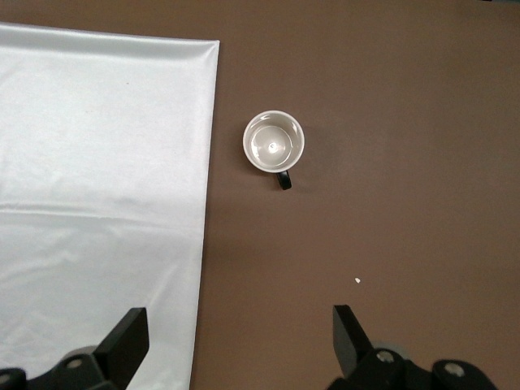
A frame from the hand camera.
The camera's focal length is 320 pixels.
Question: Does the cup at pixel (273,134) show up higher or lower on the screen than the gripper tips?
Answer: Higher.

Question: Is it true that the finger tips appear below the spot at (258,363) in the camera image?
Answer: Nope.

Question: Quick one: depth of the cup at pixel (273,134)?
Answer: 56 cm.

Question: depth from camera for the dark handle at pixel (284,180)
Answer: 55 cm.

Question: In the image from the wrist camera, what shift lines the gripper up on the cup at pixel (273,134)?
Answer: Right by 4 cm; up by 12 cm.

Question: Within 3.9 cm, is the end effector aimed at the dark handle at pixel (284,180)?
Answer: Nope.

